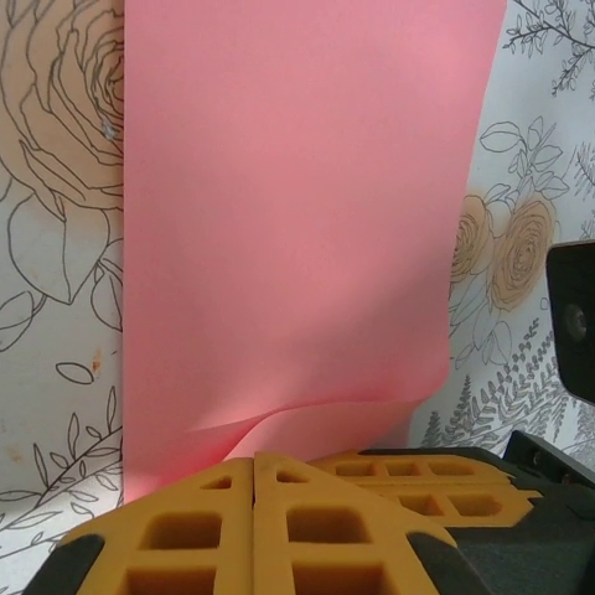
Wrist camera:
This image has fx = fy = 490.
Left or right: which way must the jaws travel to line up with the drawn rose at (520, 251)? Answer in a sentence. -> To center on the drawn rose at (520, 251), the arm must translate right.
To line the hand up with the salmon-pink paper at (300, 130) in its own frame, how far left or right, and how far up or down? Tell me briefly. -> Move 0.9 cm right and 6.0 cm up.
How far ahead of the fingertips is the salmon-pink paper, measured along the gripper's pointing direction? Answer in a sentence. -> The axial distance from the jaws to the salmon-pink paper is 3.1 cm.
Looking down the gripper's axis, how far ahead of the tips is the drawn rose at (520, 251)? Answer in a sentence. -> Moving straight along its axis, the tool tip reaches the level of the drawn rose at (520, 251) after 8.6 cm.
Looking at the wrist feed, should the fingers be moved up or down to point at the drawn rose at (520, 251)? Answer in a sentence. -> For pointing at the drawn rose at (520, 251), the required shift in the wrist image is up.
